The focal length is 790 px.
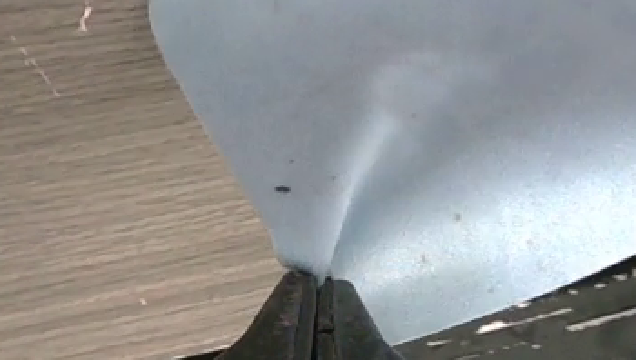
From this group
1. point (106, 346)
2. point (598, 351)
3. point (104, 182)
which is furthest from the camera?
point (598, 351)

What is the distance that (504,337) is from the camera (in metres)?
0.30

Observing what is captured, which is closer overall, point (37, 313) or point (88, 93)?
point (88, 93)

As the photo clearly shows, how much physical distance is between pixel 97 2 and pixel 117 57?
0.051ft

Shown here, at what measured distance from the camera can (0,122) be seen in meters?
0.21

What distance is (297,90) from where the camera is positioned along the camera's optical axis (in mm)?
190

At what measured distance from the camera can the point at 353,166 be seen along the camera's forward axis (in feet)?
0.50

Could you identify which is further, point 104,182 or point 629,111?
point 104,182

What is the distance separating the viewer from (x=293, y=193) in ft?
0.49

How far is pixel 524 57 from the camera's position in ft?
0.60

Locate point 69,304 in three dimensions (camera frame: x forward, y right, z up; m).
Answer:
(0.242, -0.076, -0.039)

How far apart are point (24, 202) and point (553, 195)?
14.8cm

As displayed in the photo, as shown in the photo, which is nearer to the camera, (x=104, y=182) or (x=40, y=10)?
(x=40, y=10)

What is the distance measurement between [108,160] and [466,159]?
116mm

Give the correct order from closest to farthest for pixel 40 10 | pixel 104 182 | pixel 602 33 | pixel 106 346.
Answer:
1. pixel 602 33
2. pixel 40 10
3. pixel 104 182
4. pixel 106 346

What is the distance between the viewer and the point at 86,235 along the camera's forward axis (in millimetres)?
234

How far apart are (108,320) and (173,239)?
0.03m

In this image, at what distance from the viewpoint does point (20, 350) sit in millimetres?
243

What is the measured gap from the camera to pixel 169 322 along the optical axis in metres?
0.26

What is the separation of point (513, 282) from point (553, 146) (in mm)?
28

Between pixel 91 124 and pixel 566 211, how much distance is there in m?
0.13

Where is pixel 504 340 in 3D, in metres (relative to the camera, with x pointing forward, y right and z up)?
(0.302, 0.072, -0.062)

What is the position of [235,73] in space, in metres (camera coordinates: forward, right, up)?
(0.202, -0.021, 0.027)
